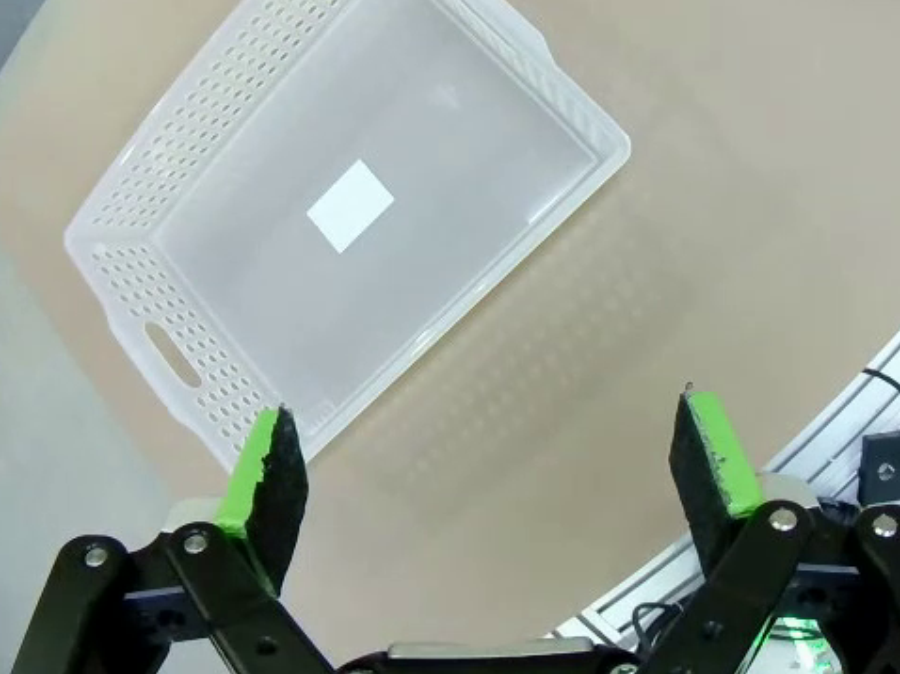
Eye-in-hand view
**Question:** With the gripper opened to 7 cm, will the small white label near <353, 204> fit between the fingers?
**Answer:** Yes

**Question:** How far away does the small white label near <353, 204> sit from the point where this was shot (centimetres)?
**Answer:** 42.4 cm

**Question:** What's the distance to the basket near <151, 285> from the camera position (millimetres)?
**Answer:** 427 mm

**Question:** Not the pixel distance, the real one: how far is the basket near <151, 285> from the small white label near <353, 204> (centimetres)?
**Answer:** 15.1 cm

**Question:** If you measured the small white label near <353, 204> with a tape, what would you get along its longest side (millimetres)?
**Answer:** 50 mm

